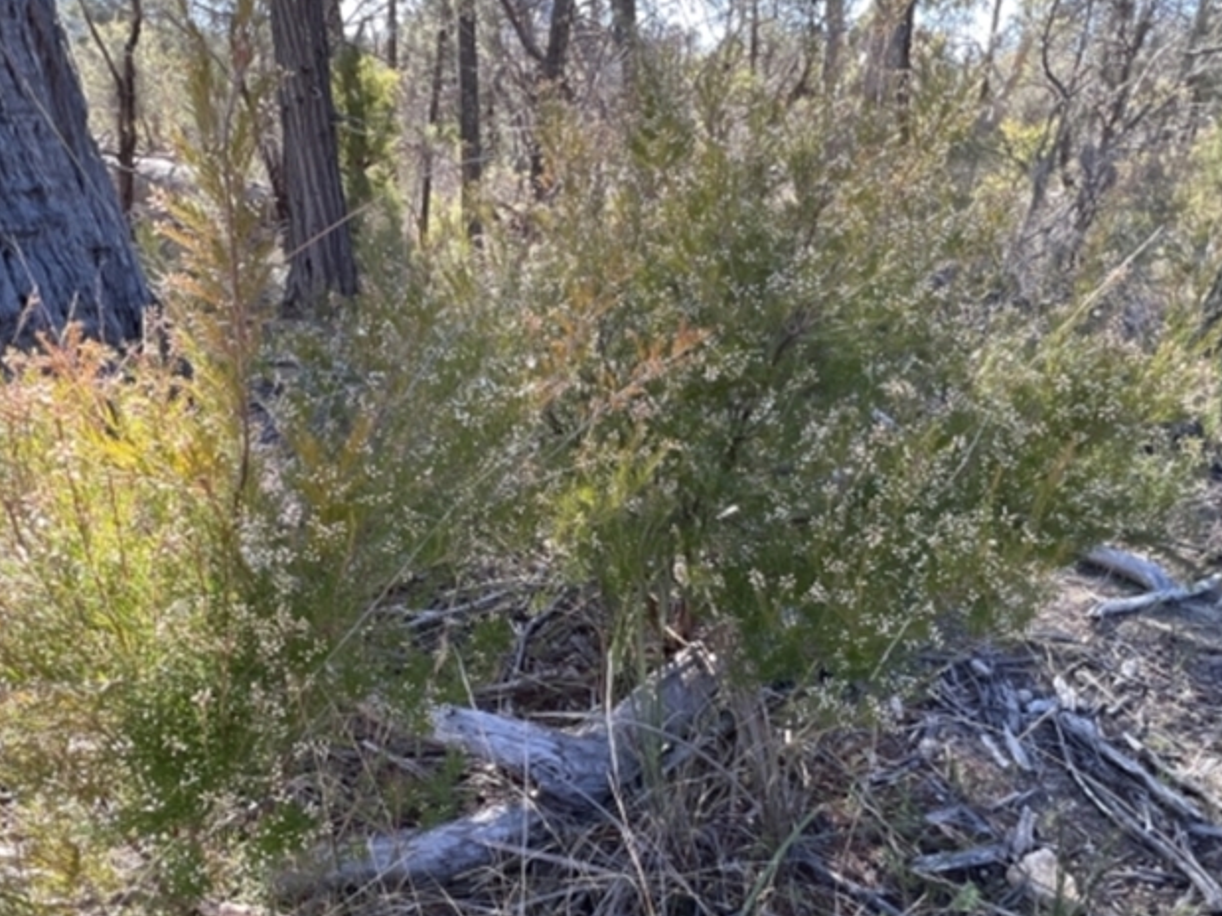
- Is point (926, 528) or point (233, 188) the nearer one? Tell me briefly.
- The nearer one is point (233, 188).
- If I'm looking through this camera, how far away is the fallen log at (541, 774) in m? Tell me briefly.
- Its depth is about 1.98 m.
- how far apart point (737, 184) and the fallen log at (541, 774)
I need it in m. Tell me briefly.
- Straight line: 0.95 m.
